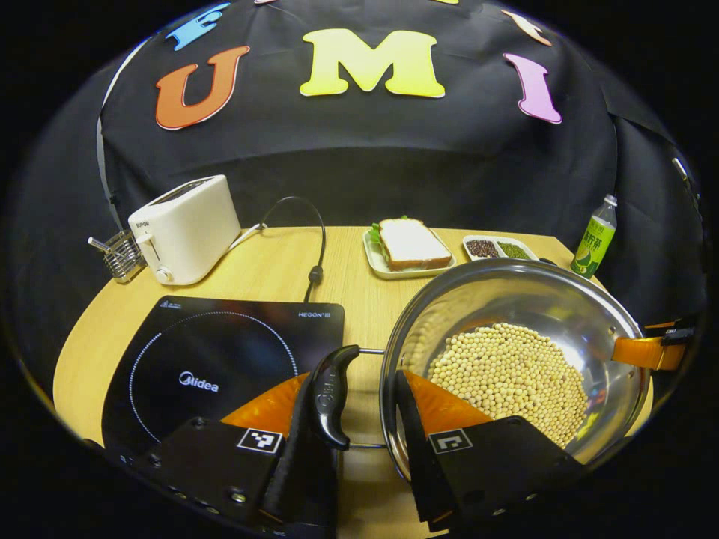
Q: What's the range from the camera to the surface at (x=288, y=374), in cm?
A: About 17.3 centimetres.
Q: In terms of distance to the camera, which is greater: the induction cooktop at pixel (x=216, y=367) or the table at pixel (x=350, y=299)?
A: It's the table.
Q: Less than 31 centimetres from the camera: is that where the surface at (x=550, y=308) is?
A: Yes.
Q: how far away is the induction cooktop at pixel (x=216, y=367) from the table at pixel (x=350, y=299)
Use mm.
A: Straight line: 195 millimetres.
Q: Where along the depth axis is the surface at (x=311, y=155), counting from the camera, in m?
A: About 0.470 metres from the camera.
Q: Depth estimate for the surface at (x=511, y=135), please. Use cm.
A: That's 42.2 centimetres.
